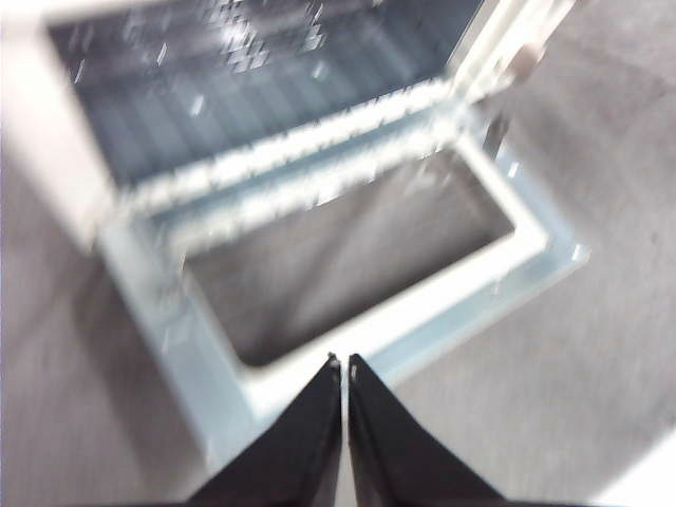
The actual distance between pixel column 620, row 482 and pixel column 379, row 425 is close to 0.336 m.
Along the camera's viewing axis, pixel column 502, row 162 is 0.425 m out.
Pixel column 531, row 58 appears at a camera distance of 0.359 m.
Of pixel column 379, row 425 and pixel column 155, row 51, the camera is farther from pixel column 155, row 51.
Pixel column 98, row 200 is at a depth of 0.257 m.
